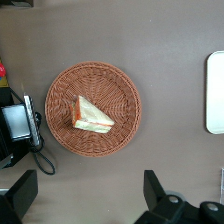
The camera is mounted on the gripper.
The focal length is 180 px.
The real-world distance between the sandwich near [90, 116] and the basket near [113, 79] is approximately 14.2 cm.
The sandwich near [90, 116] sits 50.1 cm from the camera.
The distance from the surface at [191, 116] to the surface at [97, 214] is 49.1 cm.
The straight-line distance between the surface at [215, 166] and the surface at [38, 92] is 66.3 cm.
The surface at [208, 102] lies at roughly 60.0 cm from the camera.
